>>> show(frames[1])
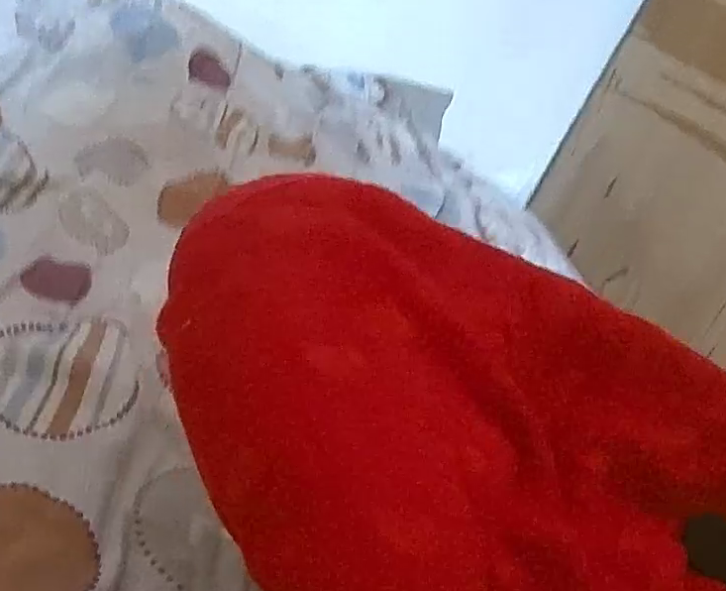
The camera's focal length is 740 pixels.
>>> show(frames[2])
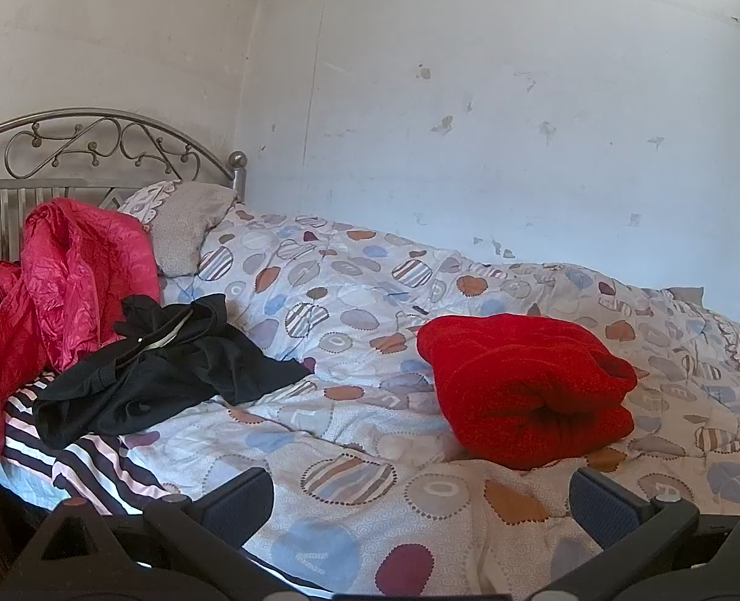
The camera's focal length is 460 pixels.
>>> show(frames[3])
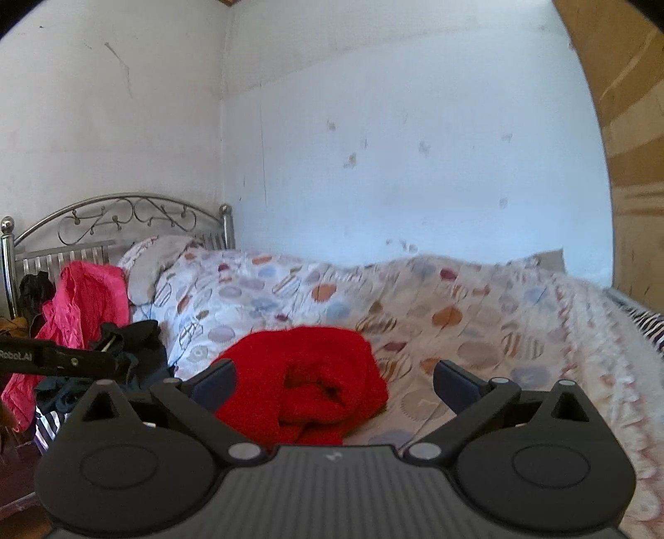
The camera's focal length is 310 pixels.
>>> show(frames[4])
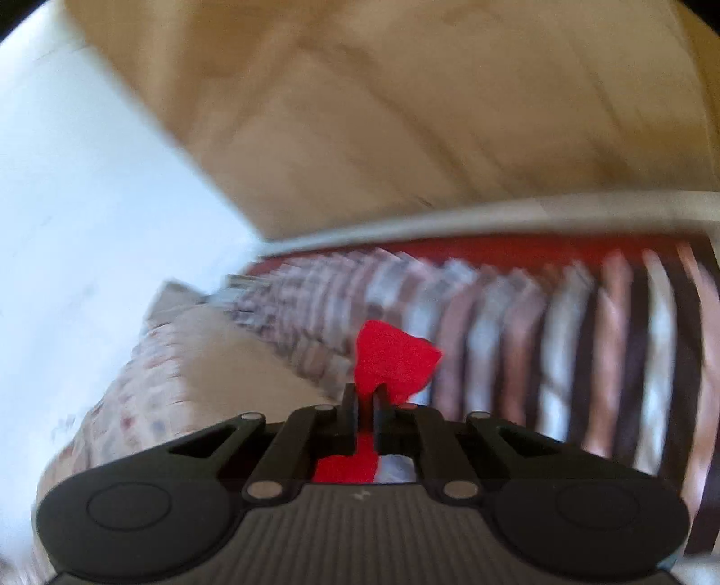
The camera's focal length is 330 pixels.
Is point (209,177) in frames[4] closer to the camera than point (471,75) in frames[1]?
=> Yes.
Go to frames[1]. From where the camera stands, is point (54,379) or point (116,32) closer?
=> point (54,379)
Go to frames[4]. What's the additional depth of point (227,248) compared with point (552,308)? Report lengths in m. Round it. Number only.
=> 1.0
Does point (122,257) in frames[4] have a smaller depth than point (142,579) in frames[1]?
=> No.
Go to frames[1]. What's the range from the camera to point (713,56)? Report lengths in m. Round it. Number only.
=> 1.2
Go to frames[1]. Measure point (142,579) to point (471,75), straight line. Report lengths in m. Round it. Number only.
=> 1.4
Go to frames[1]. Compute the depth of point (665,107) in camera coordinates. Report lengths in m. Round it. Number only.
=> 1.3
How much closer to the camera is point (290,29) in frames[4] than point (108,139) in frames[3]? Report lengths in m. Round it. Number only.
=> 0.8
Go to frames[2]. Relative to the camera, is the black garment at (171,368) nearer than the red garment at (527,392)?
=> No.
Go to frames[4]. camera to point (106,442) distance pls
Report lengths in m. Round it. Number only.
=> 0.3
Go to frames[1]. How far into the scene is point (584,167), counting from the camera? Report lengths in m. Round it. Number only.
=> 1.5
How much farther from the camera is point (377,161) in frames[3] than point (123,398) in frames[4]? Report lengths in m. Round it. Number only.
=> 1.1
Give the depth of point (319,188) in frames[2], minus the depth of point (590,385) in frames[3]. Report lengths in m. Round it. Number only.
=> 1.6
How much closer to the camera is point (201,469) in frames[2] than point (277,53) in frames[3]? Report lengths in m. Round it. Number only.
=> 1.2
